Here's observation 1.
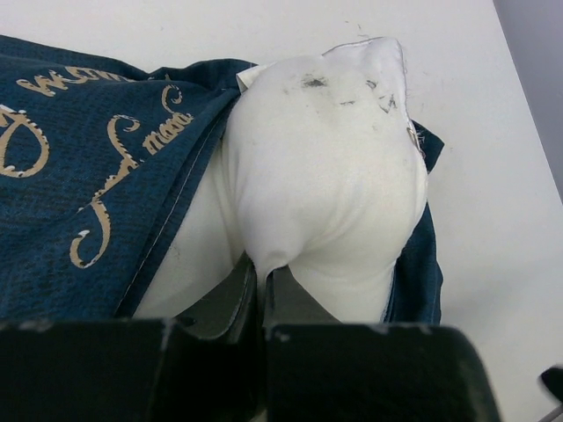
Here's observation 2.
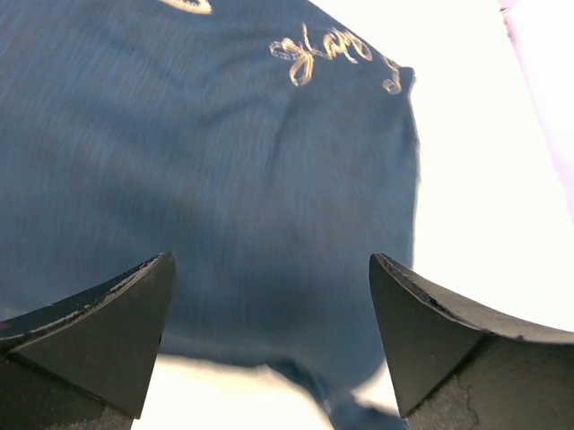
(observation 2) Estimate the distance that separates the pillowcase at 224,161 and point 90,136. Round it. My estimate is 7 cm.
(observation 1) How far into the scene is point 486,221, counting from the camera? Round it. About 44 cm from the camera.
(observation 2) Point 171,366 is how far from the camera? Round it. Its depth is about 32 cm.
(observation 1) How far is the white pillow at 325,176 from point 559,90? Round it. It's about 58 cm.
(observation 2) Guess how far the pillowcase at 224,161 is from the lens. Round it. 20 cm, roughly.
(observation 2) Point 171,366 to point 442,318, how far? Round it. Estimated: 30 cm.
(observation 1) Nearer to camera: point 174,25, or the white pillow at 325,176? The closer one is the white pillow at 325,176.
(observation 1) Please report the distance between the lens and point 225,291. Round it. Point 225,291 sits about 10 cm away.
